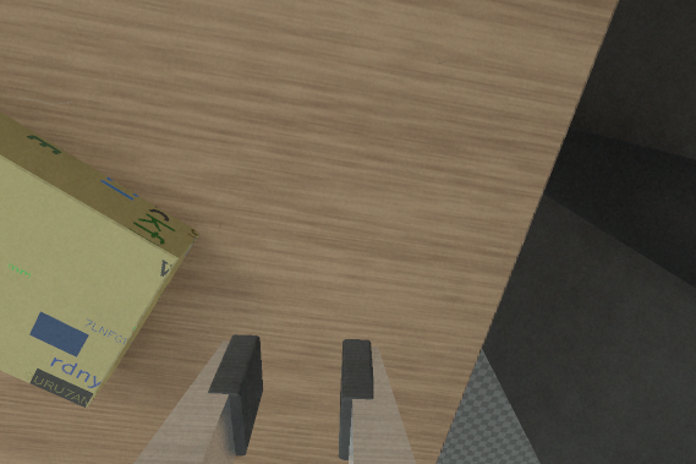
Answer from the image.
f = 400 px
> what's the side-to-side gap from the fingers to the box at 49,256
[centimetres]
Left by 11.7cm.
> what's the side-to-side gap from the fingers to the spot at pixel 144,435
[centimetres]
Left by 12.2cm.
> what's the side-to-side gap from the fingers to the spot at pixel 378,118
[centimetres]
Right by 2.6cm.
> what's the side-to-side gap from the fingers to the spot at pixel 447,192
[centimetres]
Right by 6.1cm.
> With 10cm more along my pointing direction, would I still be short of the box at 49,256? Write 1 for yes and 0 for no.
0
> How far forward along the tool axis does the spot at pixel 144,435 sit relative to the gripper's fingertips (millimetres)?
99mm.
